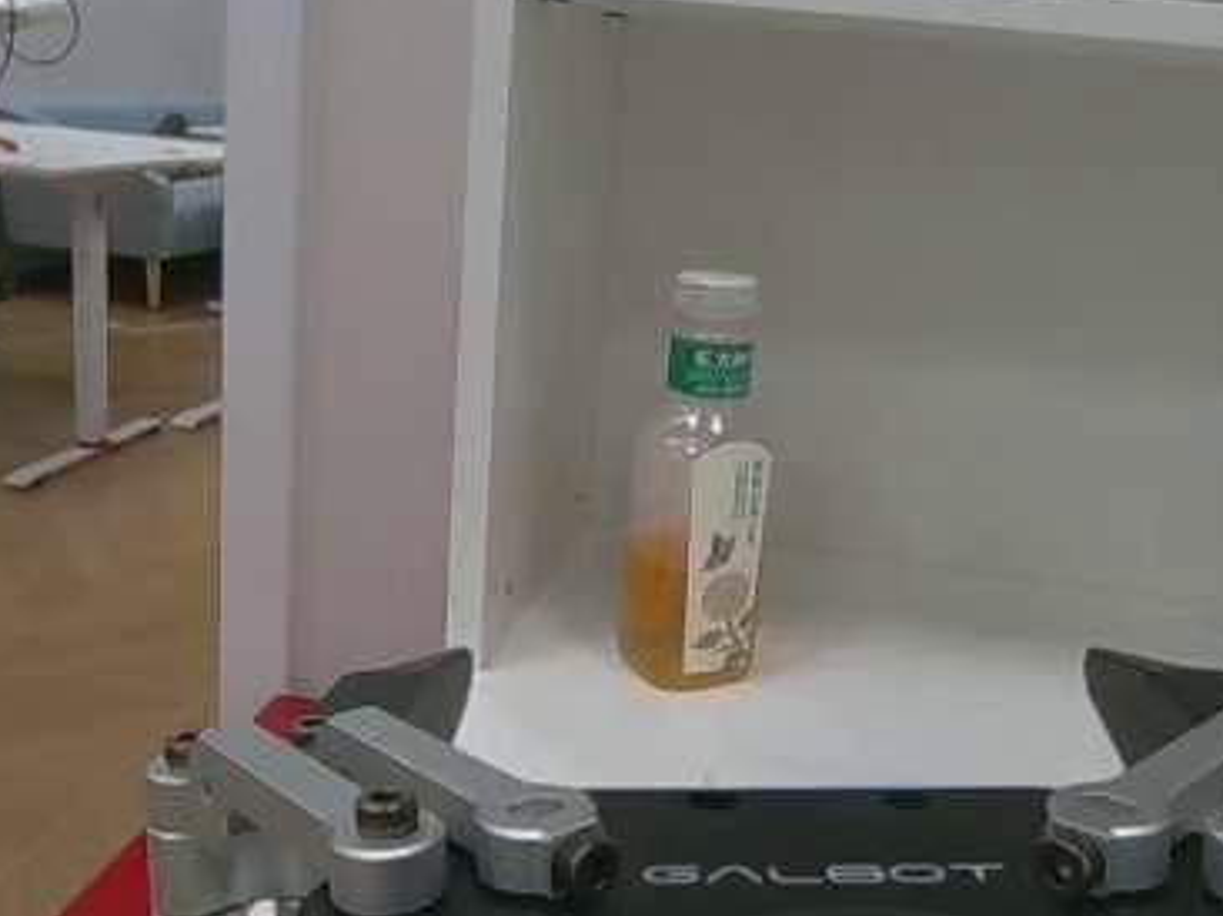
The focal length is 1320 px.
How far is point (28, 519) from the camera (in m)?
2.859
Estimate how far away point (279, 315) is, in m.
0.889
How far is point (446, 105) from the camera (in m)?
0.850
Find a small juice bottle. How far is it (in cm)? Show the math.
Pixel: (696, 513)
Endpoints: (683, 685), (717, 272)
Apparent size = sqrt((717 - 683)^2 + (685 - 272)^2) = 414 px
Actual size: about 20.3 cm
Depth = focal length * actual size / apparent size = 1320 * 20.3 / 414 = 64.7 cm
